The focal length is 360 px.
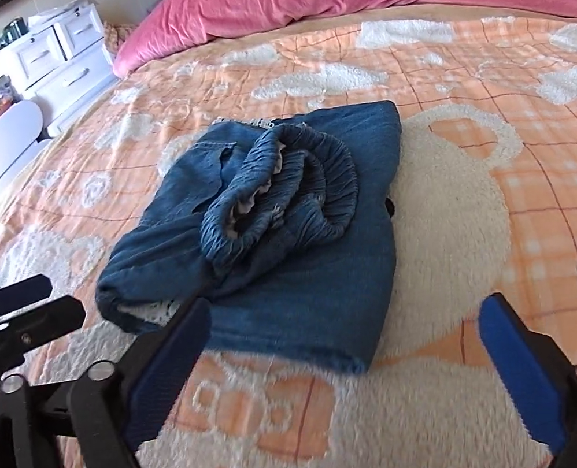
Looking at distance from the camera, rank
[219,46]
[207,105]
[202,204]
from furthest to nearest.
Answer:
[219,46]
[207,105]
[202,204]

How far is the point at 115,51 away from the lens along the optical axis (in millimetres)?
1425

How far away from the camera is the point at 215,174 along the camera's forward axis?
26.0 centimetres

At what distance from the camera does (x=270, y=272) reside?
0.695 feet

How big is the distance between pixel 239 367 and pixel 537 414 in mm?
160

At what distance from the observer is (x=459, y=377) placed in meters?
0.147

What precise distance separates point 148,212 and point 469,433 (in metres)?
0.243

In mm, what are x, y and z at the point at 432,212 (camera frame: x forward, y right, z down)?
(226, 97, -14)

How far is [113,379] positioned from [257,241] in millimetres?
138

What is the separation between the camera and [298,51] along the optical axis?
53.2cm

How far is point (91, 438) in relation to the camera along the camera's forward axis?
2.12 inches

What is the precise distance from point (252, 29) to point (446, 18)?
0.479 meters

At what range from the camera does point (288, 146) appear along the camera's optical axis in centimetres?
23.0

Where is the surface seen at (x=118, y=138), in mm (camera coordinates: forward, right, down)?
(490, -265, -138)

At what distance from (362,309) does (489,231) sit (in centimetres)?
10.1

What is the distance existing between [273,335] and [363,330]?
0.044m

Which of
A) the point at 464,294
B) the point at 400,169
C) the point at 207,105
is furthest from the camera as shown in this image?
the point at 207,105

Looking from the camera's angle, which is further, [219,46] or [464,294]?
[219,46]

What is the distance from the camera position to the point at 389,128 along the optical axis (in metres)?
0.266

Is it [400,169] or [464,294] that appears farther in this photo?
[400,169]

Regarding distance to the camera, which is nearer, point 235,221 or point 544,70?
point 235,221

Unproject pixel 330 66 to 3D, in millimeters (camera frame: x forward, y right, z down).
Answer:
(438, 52, -224)

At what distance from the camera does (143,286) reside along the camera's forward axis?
19.0 cm
